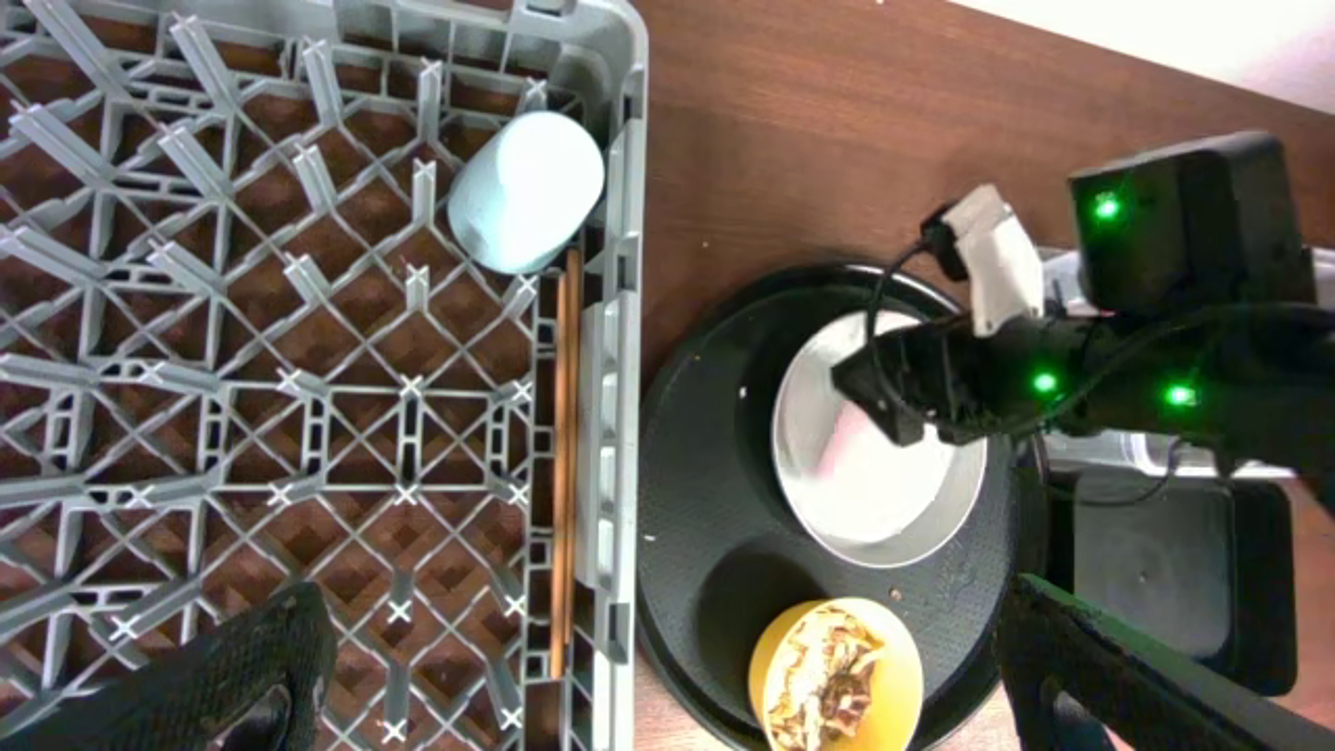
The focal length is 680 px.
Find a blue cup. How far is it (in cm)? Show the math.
Pixel: (526, 188)
Endpoints: (482, 147), (572, 237)
Span in pixels = sqrt((572 - 482)^2 + (237 - 147)^2) = 127 px
True span ≈ 6.4 cm
Distance = focal length * true span / span in pixels = 680 * 6.4 / 127 = 34.3 cm
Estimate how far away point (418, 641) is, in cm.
39.3
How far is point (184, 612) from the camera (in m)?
0.348
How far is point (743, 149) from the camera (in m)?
0.505
